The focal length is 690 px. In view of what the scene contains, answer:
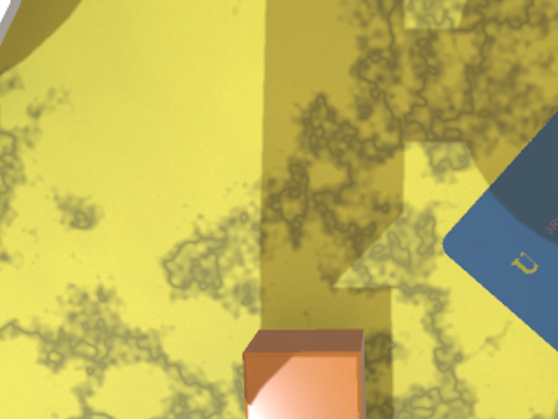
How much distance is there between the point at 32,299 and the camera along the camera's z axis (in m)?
0.170

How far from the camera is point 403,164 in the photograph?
153 mm

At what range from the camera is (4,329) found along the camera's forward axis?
0.172 metres

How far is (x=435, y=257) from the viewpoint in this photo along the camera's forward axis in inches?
6.06

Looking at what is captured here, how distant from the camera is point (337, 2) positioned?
0.499ft

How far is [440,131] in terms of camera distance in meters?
0.151

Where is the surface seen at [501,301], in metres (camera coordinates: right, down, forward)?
(0.051, 0.021, 0.152)

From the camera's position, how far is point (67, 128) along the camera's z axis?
0.165 m

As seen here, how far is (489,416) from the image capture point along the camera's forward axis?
6.12 inches

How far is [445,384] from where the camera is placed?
156mm
